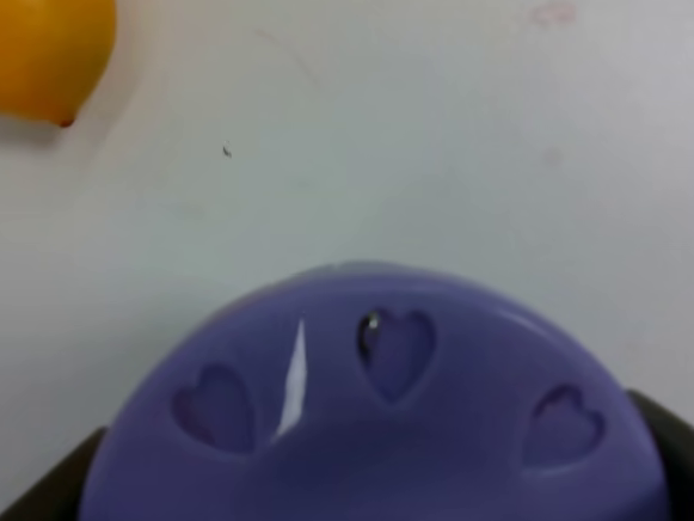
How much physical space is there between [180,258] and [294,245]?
39mm

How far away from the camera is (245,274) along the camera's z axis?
0.249 m

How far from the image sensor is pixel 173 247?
249 mm

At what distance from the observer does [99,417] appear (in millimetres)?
252

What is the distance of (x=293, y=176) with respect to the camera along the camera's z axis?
247 millimetres

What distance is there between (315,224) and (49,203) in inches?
3.58

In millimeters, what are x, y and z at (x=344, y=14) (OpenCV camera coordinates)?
(-1, -82, 244)

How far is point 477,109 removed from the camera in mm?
246

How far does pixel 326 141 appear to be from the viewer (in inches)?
9.70

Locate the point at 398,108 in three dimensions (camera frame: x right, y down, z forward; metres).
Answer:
(0.017, -0.052, 0.246)

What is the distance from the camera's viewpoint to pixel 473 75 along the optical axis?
24.5 cm

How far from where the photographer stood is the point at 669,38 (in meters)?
0.243

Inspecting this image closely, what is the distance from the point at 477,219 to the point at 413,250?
0.024m

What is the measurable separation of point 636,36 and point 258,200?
0.137m

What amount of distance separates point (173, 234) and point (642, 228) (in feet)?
0.522

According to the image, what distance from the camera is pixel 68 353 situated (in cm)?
25.1

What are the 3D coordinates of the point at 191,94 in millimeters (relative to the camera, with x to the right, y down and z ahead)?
(-53, -56, 246)
